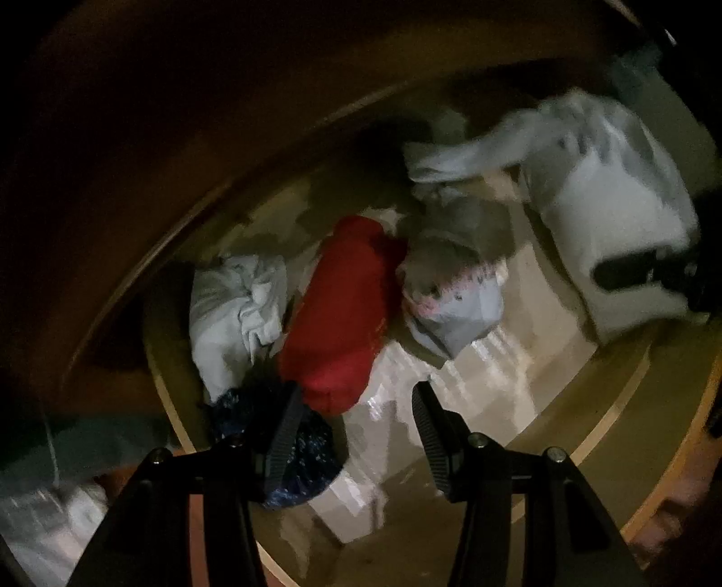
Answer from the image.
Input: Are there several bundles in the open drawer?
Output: Yes, there are several bundles in the drawer.
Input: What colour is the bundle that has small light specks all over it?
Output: The speckled bundle is dark navy blue.
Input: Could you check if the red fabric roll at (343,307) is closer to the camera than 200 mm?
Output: Yes.
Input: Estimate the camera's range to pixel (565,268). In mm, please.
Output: 172 mm.
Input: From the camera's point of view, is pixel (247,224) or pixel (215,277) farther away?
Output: Pixel (247,224).
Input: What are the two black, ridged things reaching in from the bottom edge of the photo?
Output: The gripper's fingers.
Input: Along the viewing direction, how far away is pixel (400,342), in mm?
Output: 181 mm.
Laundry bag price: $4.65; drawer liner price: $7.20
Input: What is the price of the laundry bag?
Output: The laundry bag costs $4.65.
